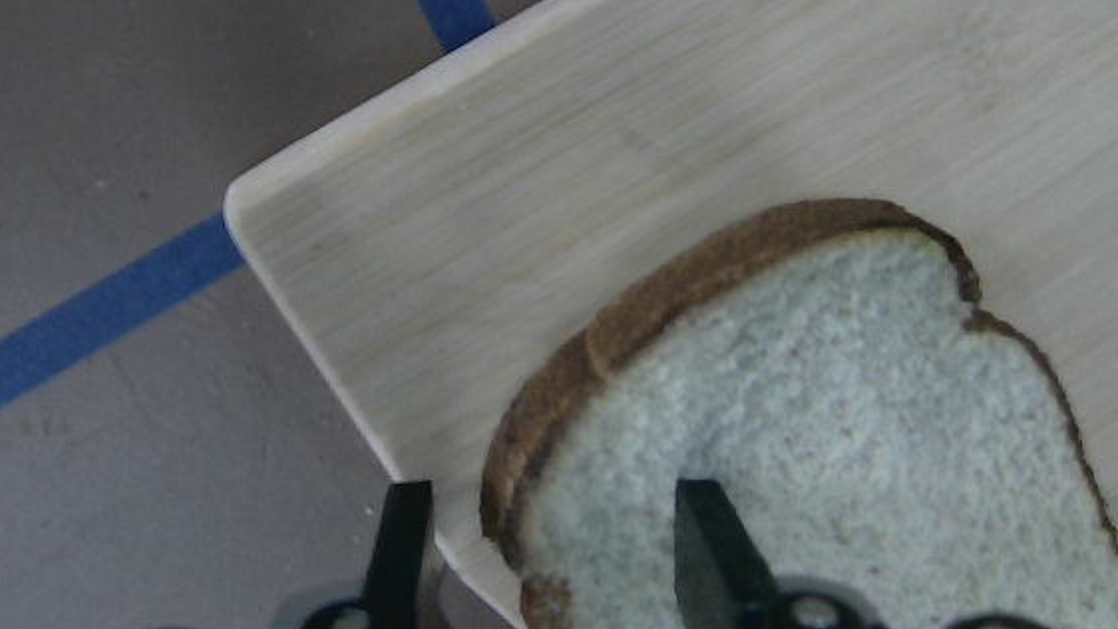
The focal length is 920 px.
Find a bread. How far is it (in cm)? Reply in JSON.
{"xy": [810, 361], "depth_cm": 15.2}
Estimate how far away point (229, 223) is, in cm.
14.3
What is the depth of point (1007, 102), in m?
0.164
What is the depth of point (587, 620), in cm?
15.3
